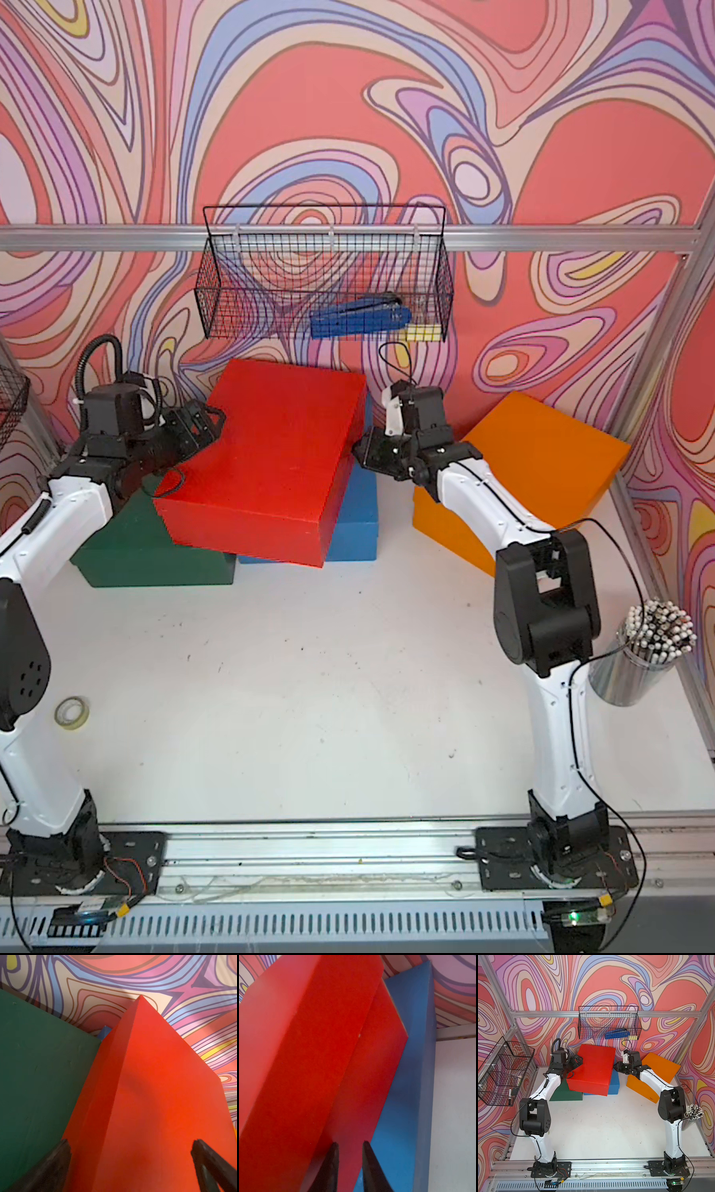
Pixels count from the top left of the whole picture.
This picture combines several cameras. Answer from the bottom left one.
Input: in gripper-cam coordinates, is the red shoebox near (145, 1088) an up move or a down move? Answer in a sentence.
Output: Shift up.
Input: Depth to the green shoebox near (12, 1067), please. Answer in a sentence.
Output: Its depth is about 16.2cm.
Input: What lateral correction lines the TCP up with the green shoebox near (12, 1067)? Tell me briefly.
Output: Just about 14.5cm to the left.
